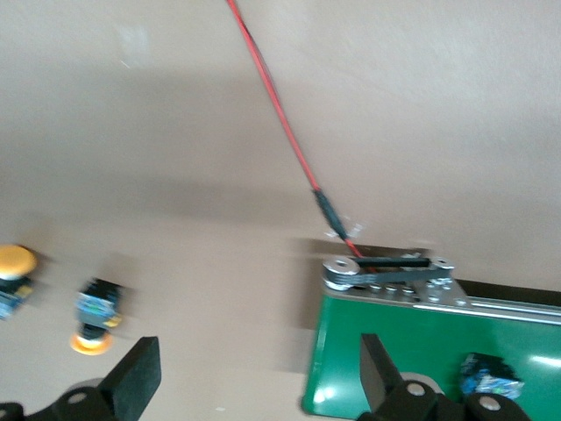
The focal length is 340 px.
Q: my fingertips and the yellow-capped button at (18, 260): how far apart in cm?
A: 32.3 cm.
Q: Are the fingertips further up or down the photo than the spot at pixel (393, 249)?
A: Down.
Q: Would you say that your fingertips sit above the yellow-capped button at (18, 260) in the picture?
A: No.
